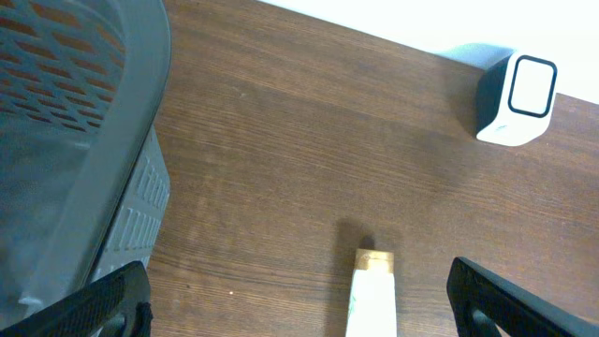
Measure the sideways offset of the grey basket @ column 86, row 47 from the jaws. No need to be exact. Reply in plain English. The arm's lateral step to align the jaws with the grey basket @ column 86, row 47 is 145 mm to the left.
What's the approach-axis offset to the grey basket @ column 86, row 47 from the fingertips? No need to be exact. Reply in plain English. The remaining forward travel before the fingers are even with the grey basket @ column 86, row 47 is 148 mm.
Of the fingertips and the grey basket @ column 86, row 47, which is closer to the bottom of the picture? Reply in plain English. The fingertips are nearer the bottom of the picture than the grey basket @ column 86, row 47.
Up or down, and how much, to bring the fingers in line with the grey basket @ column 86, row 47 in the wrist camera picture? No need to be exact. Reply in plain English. Seen from the wrist camera, the grey basket @ column 86, row 47 sits off the gripper axis vertically, at 57 mm up.
